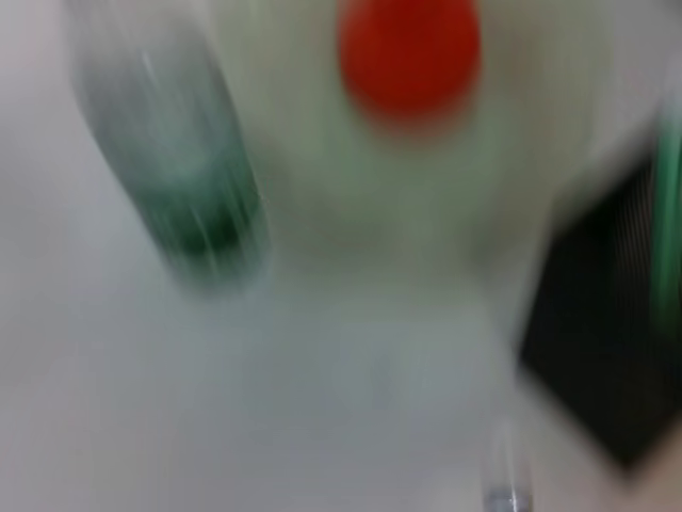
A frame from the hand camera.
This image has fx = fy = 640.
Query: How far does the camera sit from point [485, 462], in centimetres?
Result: 32.3
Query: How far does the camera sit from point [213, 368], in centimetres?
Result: 37.3
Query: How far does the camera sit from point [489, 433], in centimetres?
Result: 33.2
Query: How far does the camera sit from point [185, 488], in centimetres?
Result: 33.7
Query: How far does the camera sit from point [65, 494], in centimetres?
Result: 33.7
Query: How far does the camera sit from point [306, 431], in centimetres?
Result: 34.4
